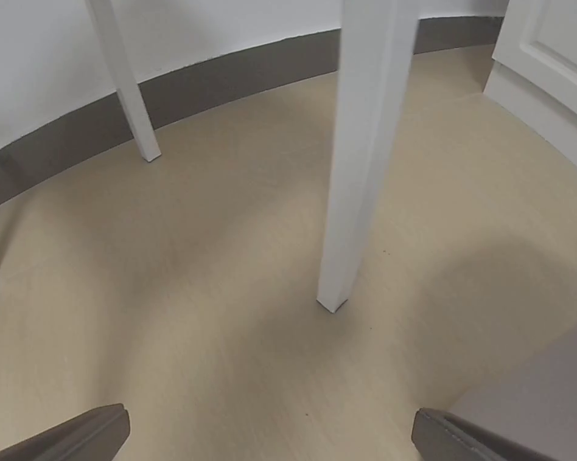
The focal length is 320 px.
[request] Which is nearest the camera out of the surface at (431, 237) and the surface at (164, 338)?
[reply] surface at (164, 338)
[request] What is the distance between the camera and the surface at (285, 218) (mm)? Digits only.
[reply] 398
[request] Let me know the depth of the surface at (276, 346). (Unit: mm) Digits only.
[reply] 302
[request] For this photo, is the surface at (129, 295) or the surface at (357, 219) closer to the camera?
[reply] surface at (357, 219)
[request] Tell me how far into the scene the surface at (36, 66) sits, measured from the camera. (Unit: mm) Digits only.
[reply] 356
